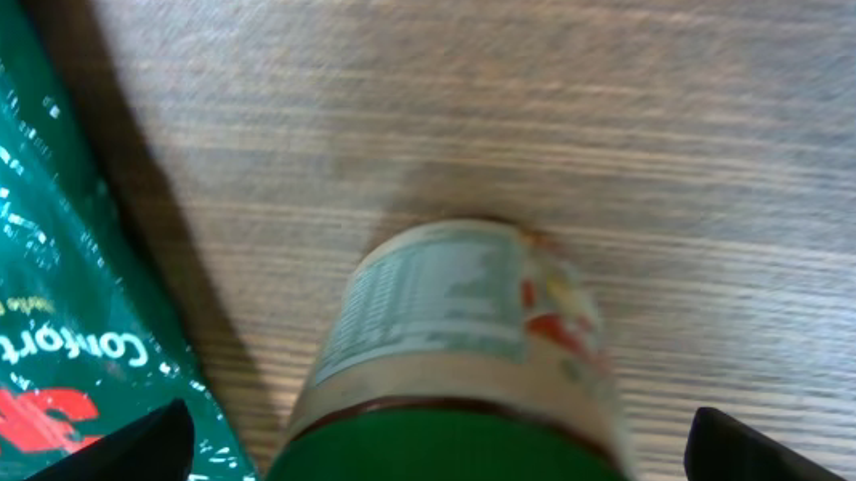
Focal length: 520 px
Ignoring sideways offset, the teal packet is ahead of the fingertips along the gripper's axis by 4 cm.
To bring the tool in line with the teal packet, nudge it left.
